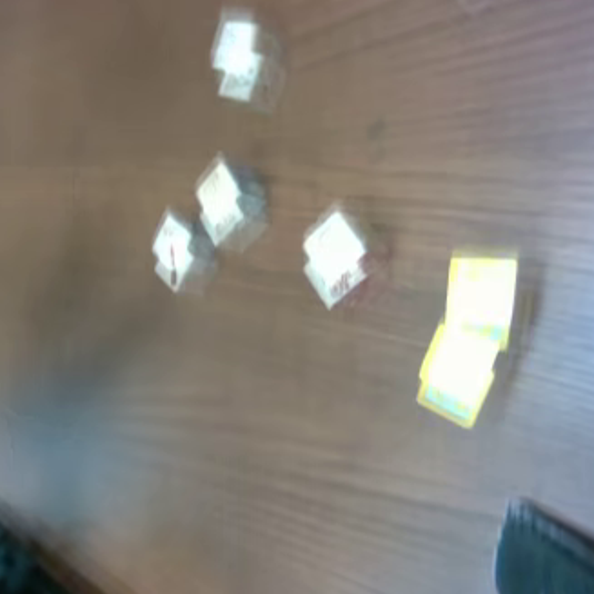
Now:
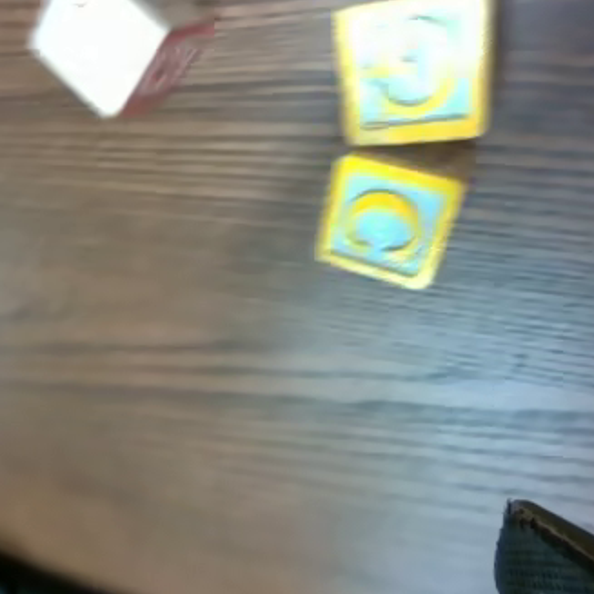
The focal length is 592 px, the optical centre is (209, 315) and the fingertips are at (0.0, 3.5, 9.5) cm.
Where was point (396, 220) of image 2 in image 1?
[461, 380]
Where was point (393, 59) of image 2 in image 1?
[471, 293]
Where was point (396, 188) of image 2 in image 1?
[465, 366]
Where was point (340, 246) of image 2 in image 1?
[430, 395]
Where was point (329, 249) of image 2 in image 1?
[424, 397]
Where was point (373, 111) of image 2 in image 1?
[458, 318]
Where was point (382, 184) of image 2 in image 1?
[456, 358]
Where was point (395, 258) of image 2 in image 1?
[457, 403]
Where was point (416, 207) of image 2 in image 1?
[472, 380]
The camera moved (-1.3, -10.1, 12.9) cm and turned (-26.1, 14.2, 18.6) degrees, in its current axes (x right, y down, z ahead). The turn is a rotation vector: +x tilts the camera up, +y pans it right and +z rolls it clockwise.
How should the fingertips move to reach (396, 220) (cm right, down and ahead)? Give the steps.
Same point in image 1: (461, 380)
Lens distortion: small
Without the rotation = (461, 380) rotated by (26.1, -14.2, -18.6) degrees = (277, 47)
Parallax in y = 47 - 220 = -173 px
Pixels from centre = 47 - 315 = -268 px
Depth = (focal length * move down - pixels from centre * move ahead) / parallax = (592 * (-10.1) - (-268) * 12.9) / (-173) = (-5979.2 - (-3457.2)) / (-173) = -2522 / (-173) = 14.6 cm
Right of the camera = (x - centre x) * depth / focal length = (396 - 209) * 14.6 / 592 = 4.6 cm
Down from the camera = (y - centre y) * depth / focal length = (220 - 315) * 14.6 / 592 = -2.3 cm
From the fingertips = (right, down, depth) - fingertips = (4.6, -2.3, 14.6) - (0.0, 3.5, 9.5) = (4.6, -5.8, 5.1) cm
Is that point where the fingertips would close? no
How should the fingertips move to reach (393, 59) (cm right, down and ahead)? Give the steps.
Same point in image 1: (471, 293)
Lens distortion: small
Without the rotation = (471, 293) rotated by (26.1, -14.2, -18.6) degrees = (269, -56)
Parallax in x = 269 - 393 = -124 px
Pixels from centre = 269 - 209 = 60 px
Depth = (focal length * move right - pixels from centre * move ahead) / parallax = (592 * (-1.3) - 60 * 12.9) / (-124) = (-769.6 - 774) / (-124) = -1543.6 / (-124) = 12.4 cm
Right of the camera = (x - centre x) * depth / focal length = (393 - 209) * 12.4 / 592 = 3.9 cm
Down from the camera = (y - centre y) * depth / focal length = (59 - 315) * 12.4 / 592 = -5.4 cm
From the fingertips = (right, down, depth) - fingertips = (3.9, -5.4, 12.4) - (0.0, 3.5, 9.5) = (3.9, -8.9, 2.9) cm
Is that point where the fingertips would close? no
